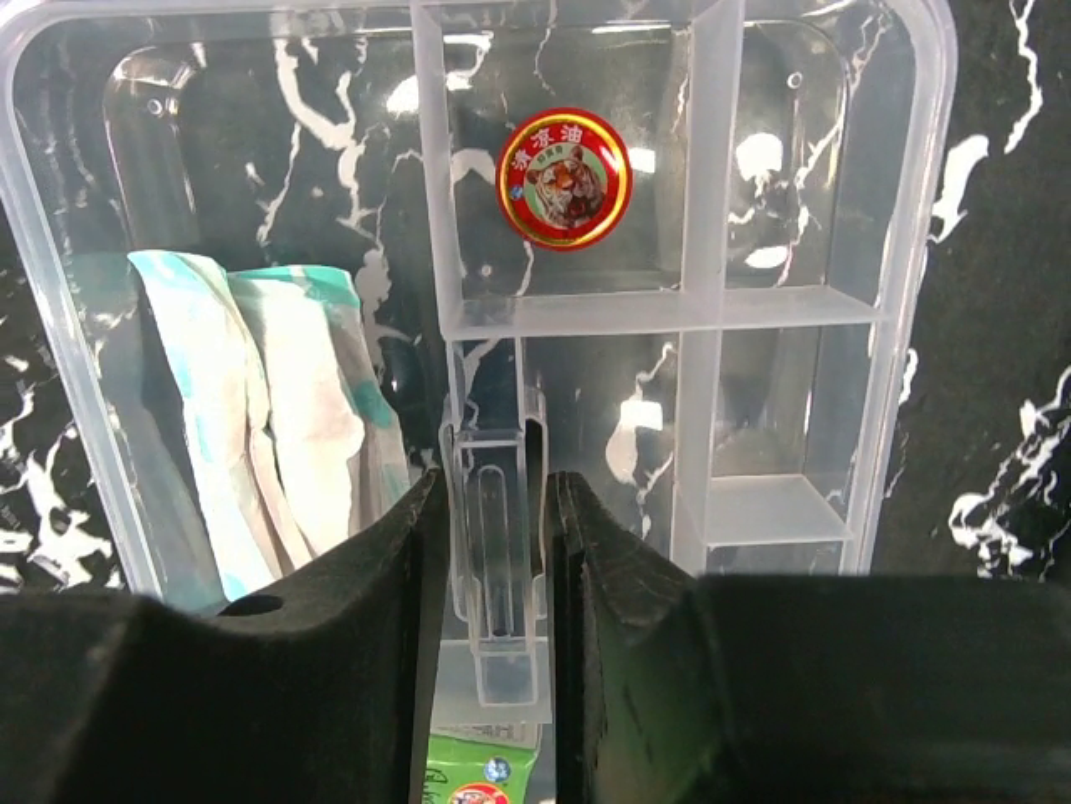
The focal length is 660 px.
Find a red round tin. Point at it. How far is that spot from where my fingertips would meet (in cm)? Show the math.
Where the fingertips would meet: pixel (500, 482), depth ≈ 14.9 cm
Red round tin: pixel (563, 163), depth ≈ 13.8 cm
Ahead = object depth − fingertip depth = 13.8 − 14.9 = -1.1 cm
Right of the fingertips ≈ 1.4 cm
Down from the fingertips ≈ -6.8 cm
Straight-line distance = √(ahead² + right² + down²) = √((-1.1)² + 1.4² + (-6.8)²) = 7.0 cm
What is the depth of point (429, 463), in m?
0.175
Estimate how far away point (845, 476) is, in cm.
17.3
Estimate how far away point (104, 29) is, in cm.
13.7
